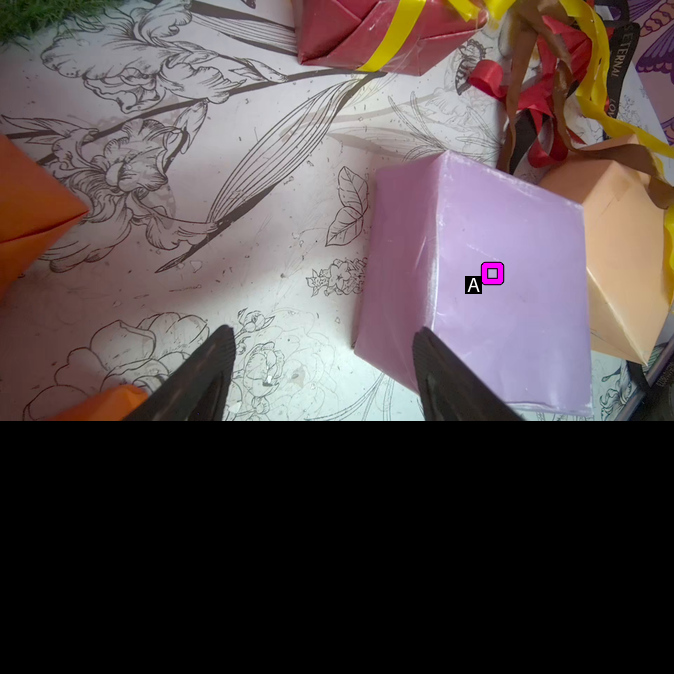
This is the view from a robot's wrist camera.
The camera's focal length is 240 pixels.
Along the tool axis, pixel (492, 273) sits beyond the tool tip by 4.5 centimeters.
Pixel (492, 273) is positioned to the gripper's right.
